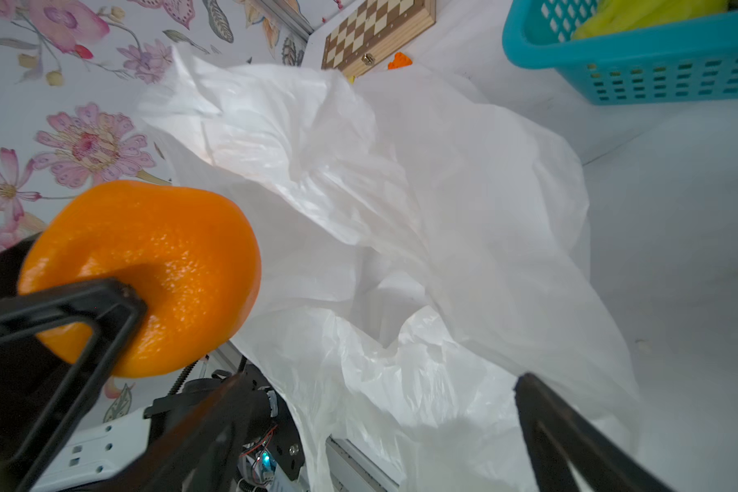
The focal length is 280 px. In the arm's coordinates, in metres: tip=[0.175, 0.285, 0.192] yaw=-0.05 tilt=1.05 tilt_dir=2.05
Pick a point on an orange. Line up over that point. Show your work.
Orange: pixel (167, 238)
Going straight down, the gripper lands at: (525, 366)
Offset right in the image ≈ -0.050 m
Offset up in the image ≈ 0.049 m
Image right, in the arm's axes = (cos(yaw), sin(yaw)) = (cos(-0.05), sin(-0.05)) = (0.999, -0.050)
Image up, in the arm's axes = (-sin(yaw), cos(yaw)) = (0.050, 0.999)
Move = offset right × image right + offset up × image up = -0.050 × (0.999, -0.050) + 0.049 × (0.050, 0.999) = (-0.048, 0.051) m
Target = tip + move = (0.175, 0.285) + (-0.048, 0.051) = (0.127, 0.336) m
Distance to move = √((-0.048)² + 0.051²) = 0.070 m
Lined up to begin with (within 0.02 m)? 0.070 ≥ 0.02, so no
